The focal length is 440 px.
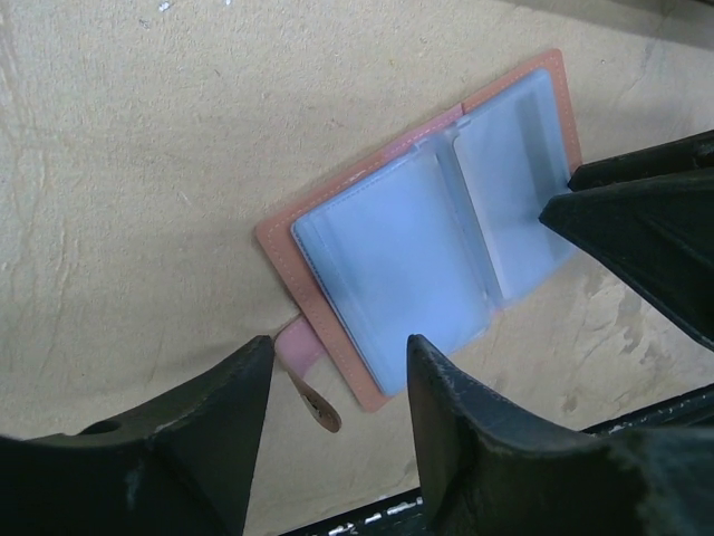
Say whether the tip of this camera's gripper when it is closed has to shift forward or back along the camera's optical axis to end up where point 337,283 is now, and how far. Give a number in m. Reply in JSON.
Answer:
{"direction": "forward", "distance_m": 0.028}

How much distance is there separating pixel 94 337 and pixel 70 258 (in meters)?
0.028

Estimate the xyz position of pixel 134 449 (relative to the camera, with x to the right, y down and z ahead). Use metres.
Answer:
(-0.029, 0.023, 0.055)

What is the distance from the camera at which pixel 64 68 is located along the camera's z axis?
0.124 metres

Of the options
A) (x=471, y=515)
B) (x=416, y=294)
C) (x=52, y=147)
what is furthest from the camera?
(x=416, y=294)

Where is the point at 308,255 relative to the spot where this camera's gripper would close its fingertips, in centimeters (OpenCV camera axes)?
(-1.3, -3.1, 1.8)

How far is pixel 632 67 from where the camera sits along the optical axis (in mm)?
228

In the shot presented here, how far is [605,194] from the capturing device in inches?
6.53

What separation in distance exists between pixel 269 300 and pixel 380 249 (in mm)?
50

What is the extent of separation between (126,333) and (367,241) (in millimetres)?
95

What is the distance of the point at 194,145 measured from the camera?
0.145m

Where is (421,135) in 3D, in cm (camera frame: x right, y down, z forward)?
(2.5, -5.7, 18.2)

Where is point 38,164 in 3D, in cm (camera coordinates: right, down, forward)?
(-9.6, -3.2, 12.7)

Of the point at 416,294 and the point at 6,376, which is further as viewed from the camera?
the point at 416,294

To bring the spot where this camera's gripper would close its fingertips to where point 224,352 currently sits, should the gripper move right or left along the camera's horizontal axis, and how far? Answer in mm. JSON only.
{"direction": "left", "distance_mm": 45}

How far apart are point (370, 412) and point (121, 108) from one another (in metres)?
0.159

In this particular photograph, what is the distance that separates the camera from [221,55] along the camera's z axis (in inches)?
5.57

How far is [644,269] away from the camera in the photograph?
0.166 meters

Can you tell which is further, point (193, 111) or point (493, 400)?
point (193, 111)

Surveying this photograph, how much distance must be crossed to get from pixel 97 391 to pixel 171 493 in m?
0.107

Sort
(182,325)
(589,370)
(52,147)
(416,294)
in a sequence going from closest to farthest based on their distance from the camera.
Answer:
(52,147) → (182,325) → (416,294) → (589,370)

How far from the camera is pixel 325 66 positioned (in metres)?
0.157

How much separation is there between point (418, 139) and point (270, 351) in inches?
4.18

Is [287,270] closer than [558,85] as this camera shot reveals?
Yes

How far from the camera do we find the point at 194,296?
0.157m

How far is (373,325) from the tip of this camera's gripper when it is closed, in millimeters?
43

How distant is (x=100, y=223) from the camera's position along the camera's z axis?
0.138m
